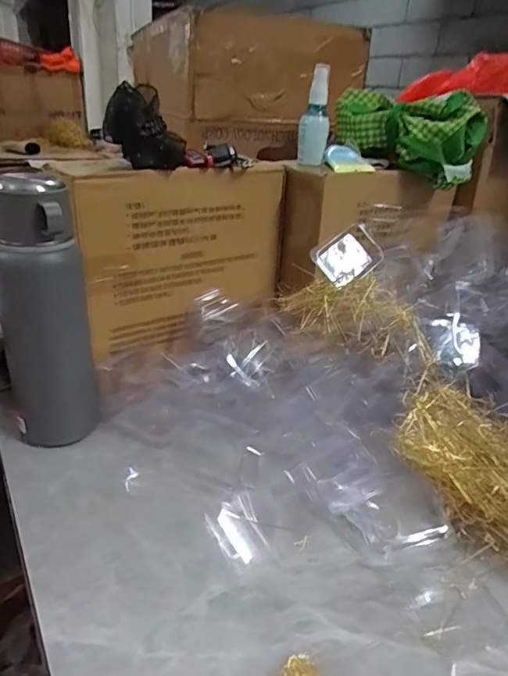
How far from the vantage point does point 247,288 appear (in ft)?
2.228

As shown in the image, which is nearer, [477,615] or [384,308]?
[477,615]

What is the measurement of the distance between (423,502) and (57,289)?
0.408 m

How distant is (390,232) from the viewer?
692 mm

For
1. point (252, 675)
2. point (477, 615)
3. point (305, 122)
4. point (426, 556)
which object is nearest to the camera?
point (252, 675)

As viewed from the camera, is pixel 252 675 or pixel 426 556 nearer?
pixel 252 675

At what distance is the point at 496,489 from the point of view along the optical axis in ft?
1.432

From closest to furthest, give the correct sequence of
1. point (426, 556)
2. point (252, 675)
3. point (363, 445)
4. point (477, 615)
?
1. point (252, 675)
2. point (477, 615)
3. point (426, 556)
4. point (363, 445)

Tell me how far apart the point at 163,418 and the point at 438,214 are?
1.628 ft

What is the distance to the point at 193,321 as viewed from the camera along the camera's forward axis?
65.8cm

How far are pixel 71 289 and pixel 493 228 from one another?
0.549m

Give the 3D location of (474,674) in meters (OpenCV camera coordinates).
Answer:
(0.153, 0.234, 0.341)

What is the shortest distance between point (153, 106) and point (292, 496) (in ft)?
1.553

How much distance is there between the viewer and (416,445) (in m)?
0.469

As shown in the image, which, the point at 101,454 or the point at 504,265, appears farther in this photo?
the point at 504,265

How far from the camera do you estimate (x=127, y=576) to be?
0.392 metres

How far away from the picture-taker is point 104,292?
1.855ft

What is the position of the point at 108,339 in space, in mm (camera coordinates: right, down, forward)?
(-176, 1, 591)

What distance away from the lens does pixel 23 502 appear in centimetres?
46.3

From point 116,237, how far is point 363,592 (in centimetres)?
42.8

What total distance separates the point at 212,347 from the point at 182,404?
0.346 ft

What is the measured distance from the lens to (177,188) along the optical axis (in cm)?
57.1

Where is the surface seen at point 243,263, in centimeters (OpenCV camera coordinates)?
(-1.4, -10.2, 67.0)
